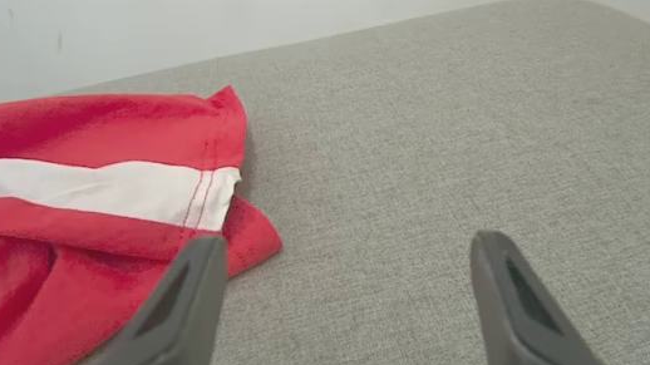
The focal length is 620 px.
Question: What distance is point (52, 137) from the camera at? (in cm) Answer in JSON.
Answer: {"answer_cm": 30.3}

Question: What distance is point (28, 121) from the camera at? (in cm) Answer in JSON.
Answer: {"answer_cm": 29.7}

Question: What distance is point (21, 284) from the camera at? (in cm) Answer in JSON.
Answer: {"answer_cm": 23.6}

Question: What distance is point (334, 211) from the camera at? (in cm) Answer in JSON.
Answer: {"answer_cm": 28.5}

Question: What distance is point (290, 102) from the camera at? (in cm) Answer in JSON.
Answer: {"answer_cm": 39.1}

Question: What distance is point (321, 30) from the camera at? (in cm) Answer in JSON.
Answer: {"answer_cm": 68.8}

